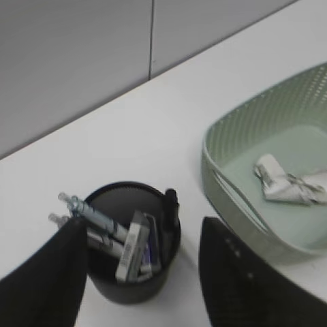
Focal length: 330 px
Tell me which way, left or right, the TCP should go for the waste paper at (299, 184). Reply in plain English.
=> The lateral correction needed for the waste paper at (299, 184) is to the right.
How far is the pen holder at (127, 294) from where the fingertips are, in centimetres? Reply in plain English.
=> The distance separating the pen holder at (127, 294) from the fingertips is 13.9 cm.
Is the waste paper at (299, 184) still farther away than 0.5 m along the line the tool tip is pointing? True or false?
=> False
